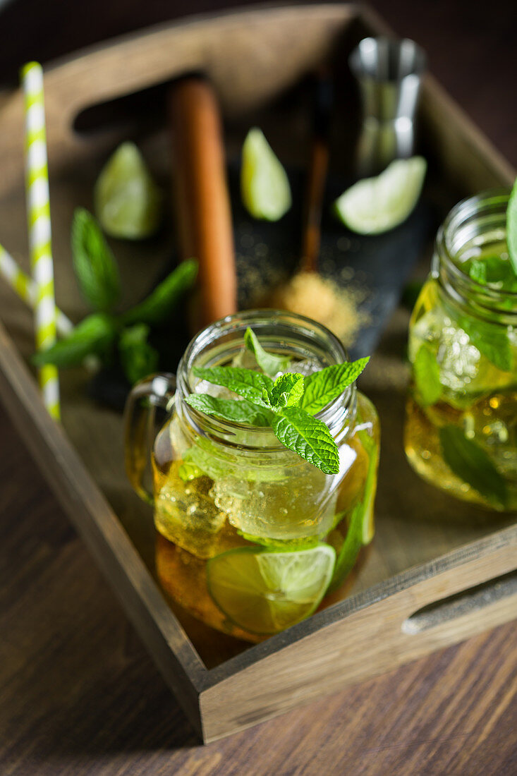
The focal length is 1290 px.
the mint sprig near (280, 403) camera depth	47 centimetres
the second glass mason jar near (249, 471) distance from lens	48 centimetres
the green and white striped paper straw near (39, 230) depth value	64 centimetres
est. distance the second glass mason jar near (249, 471) to the lime slice in drink near (270, 586)	5 centimetres
depth reading for the metal jigger	69 centimetres
the brown sugar pile near (323, 303) vs the lime slice in drink near (270, 586) depth delta	15 centimetres
